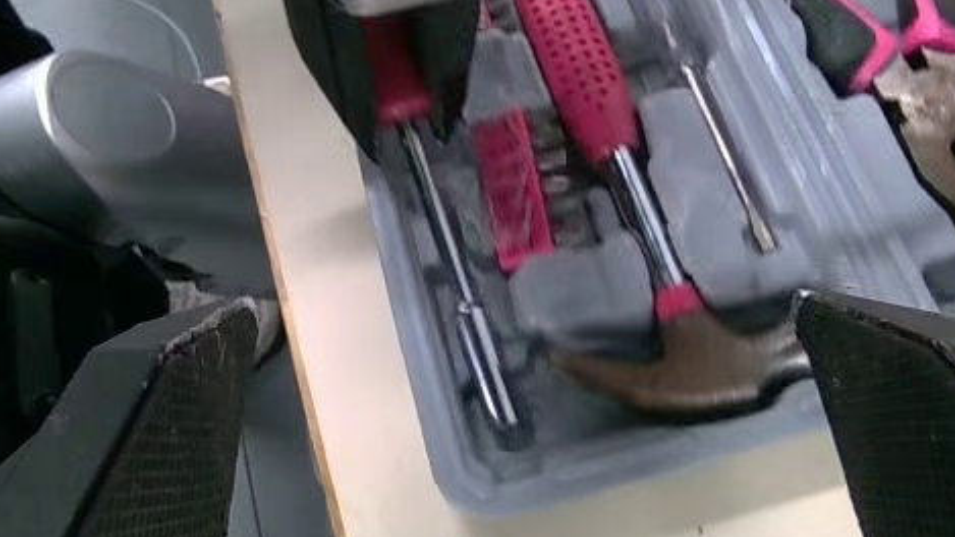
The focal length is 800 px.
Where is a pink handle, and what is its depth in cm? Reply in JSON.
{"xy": [563, 27], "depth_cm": 24.4}
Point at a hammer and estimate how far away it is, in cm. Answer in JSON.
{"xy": [711, 369], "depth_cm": 19.8}
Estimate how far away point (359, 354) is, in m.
0.23
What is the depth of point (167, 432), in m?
0.07
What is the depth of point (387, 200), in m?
0.23
